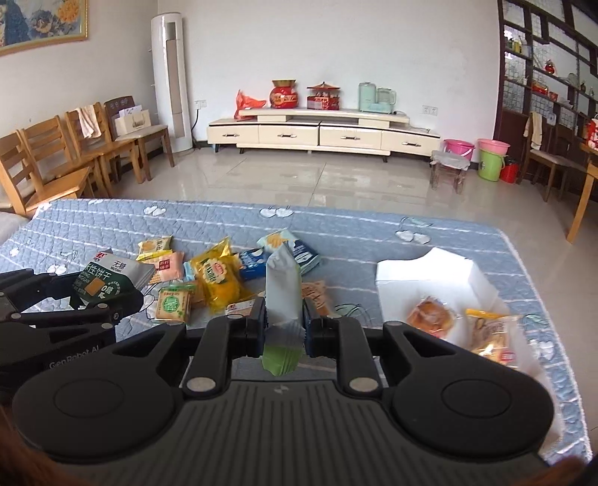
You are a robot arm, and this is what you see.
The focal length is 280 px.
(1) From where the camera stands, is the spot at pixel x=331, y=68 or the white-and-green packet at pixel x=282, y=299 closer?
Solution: the white-and-green packet at pixel x=282, y=299
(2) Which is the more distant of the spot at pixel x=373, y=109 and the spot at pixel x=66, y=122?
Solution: the spot at pixel x=373, y=109
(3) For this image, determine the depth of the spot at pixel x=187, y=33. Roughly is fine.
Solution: 235 centimeters
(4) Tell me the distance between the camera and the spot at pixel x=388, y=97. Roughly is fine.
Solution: 223 centimeters
